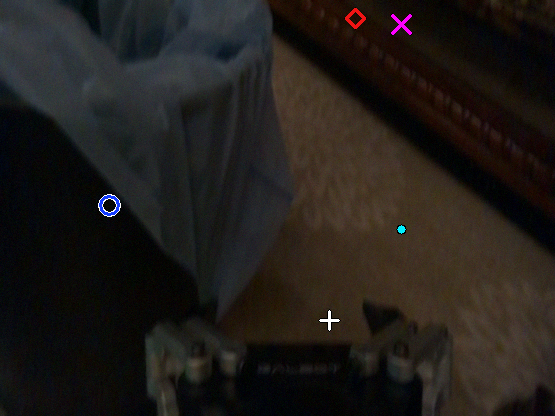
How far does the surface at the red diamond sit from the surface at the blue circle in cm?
68.4
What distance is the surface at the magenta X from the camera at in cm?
63.9
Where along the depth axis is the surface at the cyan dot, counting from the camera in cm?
56.2
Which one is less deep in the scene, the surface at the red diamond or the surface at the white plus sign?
surface at the white plus sign
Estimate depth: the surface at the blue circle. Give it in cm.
14.6
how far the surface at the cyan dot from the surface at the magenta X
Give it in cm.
33.2
